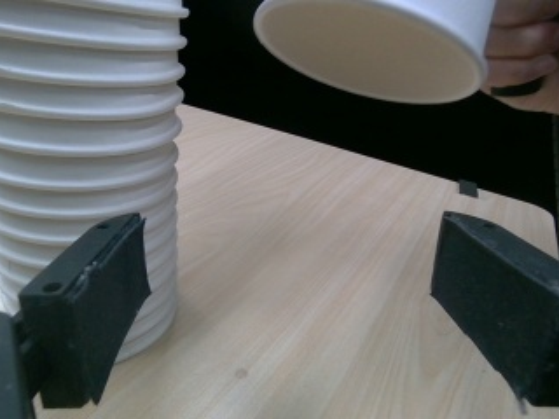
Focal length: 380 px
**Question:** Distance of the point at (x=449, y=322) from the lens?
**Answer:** 25.2 centimetres, roughly.

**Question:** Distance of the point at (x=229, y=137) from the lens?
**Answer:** 52.4 centimetres, roughly.

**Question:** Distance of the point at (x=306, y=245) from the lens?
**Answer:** 30.7 centimetres, roughly.

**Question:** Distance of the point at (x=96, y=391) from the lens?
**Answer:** 7.0 centimetres, roughly.

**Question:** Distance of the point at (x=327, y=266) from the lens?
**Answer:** 28.5 centimetres, roughly.

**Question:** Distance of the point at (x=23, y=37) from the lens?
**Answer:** 10.9 centimetres, roughly.

